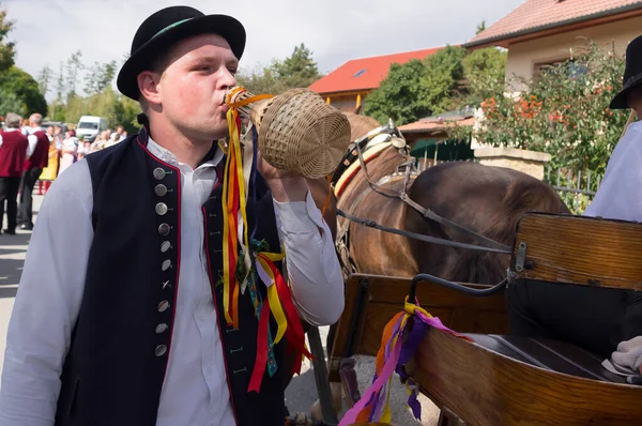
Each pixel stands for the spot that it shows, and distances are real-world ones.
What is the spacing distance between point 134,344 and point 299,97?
0.69 meters

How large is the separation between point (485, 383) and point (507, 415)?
0.39ft

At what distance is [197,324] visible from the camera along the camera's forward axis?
1.55 m

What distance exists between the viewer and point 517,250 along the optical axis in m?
1.50

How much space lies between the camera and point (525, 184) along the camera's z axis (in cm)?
336

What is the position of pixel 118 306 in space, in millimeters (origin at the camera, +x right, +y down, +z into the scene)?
(-477, 220, 1458)

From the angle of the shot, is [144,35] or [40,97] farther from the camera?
[40,97]

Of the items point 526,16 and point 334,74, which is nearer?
point 526,16

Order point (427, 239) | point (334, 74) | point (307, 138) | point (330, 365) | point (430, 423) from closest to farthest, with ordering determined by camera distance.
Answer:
point (307, 138) < point (330, 365) < point (427, 239) < point (430, 423) < point (334, 74)

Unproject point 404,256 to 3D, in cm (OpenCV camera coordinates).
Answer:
(55, 28, 406)

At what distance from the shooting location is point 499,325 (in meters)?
2.84

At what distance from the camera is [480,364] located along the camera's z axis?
5.07 ft

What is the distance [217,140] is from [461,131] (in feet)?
35.5

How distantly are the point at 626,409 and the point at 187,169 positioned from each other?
3.91 ft

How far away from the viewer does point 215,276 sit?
158 cm

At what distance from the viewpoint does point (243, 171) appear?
1629 millimetres

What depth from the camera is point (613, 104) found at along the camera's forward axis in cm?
231

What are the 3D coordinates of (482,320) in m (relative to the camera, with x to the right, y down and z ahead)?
(0.73, 0.49, 2.80)

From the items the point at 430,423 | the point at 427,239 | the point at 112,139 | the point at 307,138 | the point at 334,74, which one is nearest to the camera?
the point at 307,138

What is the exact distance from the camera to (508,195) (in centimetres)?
337

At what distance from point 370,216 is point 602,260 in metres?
3.04

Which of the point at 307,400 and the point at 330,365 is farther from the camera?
the point at 307,400

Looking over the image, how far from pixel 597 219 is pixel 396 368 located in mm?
906
